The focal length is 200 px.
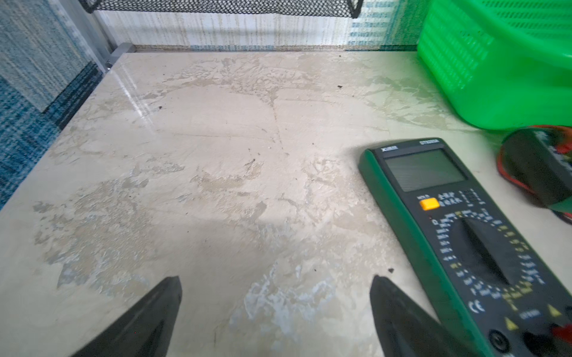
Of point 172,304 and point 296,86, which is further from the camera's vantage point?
point 296,86

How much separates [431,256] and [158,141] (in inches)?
10.75

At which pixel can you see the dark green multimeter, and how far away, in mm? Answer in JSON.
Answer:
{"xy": [464, 234], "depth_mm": 148}

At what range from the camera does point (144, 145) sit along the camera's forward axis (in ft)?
0.73

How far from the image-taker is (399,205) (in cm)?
16.4

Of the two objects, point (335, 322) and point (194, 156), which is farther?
point (194, 156)

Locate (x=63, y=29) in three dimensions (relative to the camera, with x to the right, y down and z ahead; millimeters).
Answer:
(-324, -205, 302)

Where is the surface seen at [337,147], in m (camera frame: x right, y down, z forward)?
(0.069, -0.027, 0.225)

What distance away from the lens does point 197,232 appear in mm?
170

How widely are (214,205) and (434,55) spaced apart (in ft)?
1.13

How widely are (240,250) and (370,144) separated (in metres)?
0.18

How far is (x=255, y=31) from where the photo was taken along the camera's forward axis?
32.0 cm

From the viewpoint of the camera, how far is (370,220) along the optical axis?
180mm

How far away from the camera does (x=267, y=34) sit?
1.067 ft

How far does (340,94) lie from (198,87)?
19.9 cm

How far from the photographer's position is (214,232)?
170 millimetres

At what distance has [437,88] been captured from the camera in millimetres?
285
